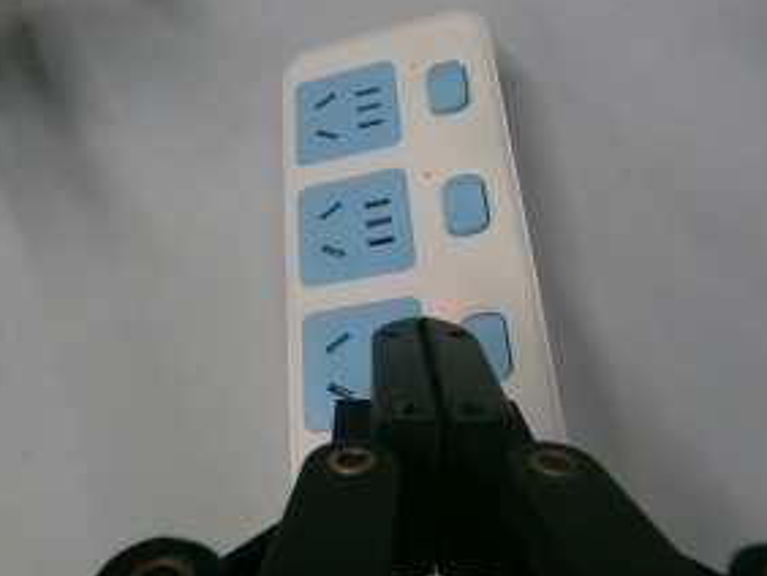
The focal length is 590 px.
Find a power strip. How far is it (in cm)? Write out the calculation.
Location: (409, 245)
Endpoints: (285, 254), (523, 223)
Apparent span = sqrt((523 - 285)^2 + (254 - 223)^2) = 240 px
Real span: about 6.9 cm
Depth = focal length * real span / apparent span = 590 * 6.9 / 240 = 17.0 cm
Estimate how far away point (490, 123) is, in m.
0.173
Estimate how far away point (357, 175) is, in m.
0.180
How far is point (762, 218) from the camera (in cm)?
17.2
